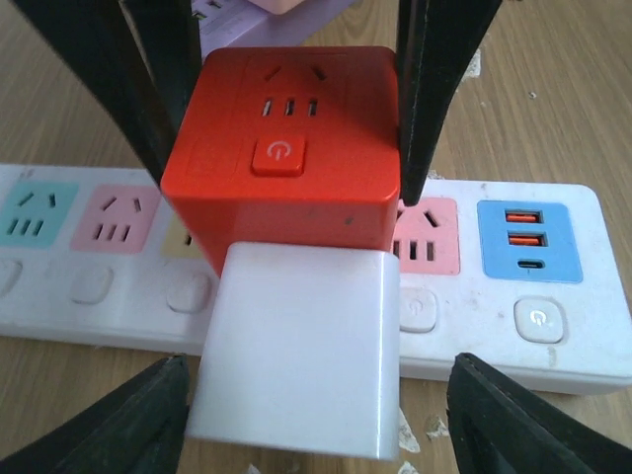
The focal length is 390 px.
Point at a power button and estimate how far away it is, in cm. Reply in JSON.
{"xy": [279, 153], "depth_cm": 9.3}
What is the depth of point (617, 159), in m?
0.191
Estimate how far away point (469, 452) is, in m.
0.082
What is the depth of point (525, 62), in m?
0.227
